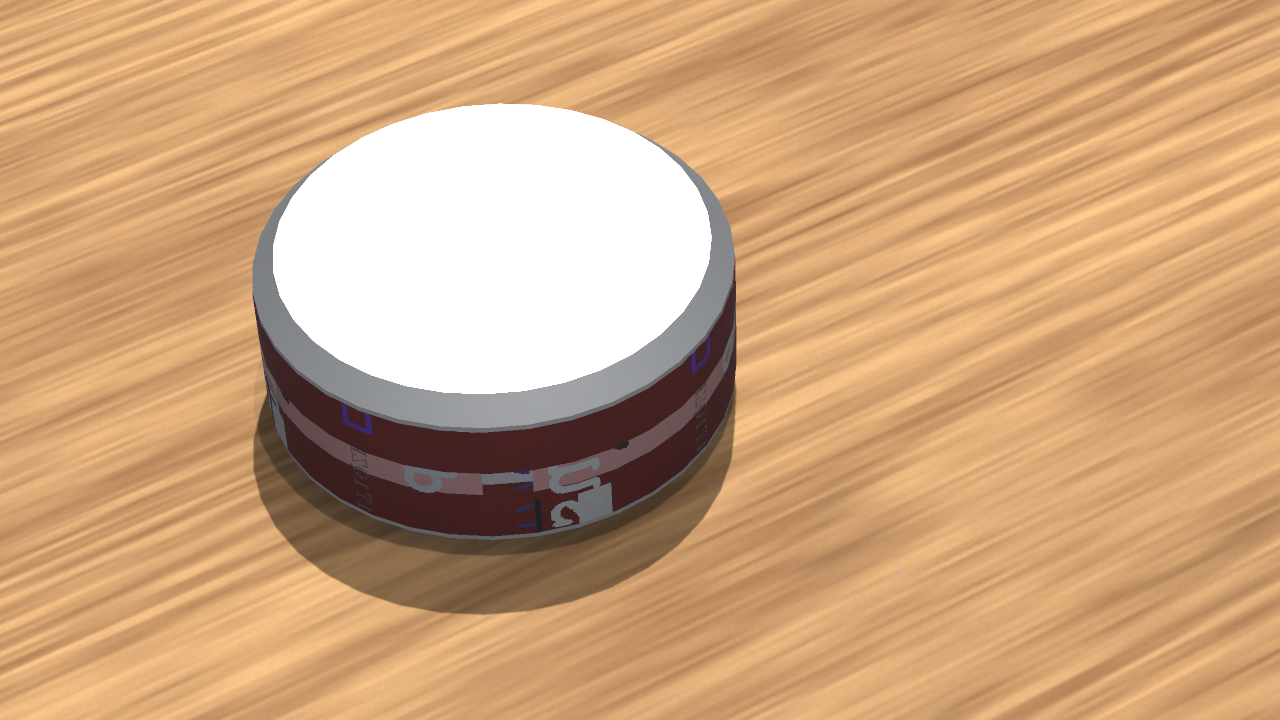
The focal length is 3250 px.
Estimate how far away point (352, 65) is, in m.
0.66
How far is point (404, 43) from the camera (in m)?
0.67
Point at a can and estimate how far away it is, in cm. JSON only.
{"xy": [497, 321], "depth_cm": 55.3}
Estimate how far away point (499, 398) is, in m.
0.54
